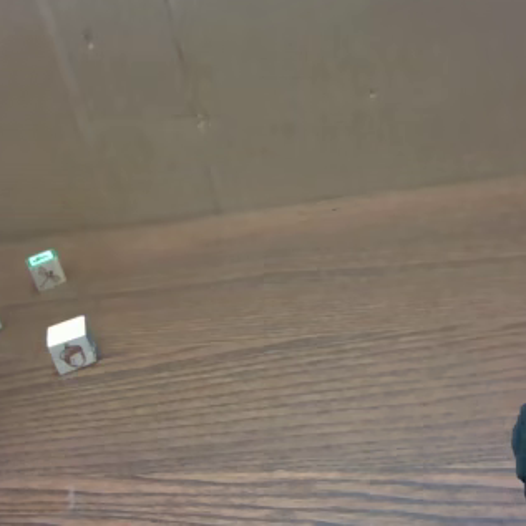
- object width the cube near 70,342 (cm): 3
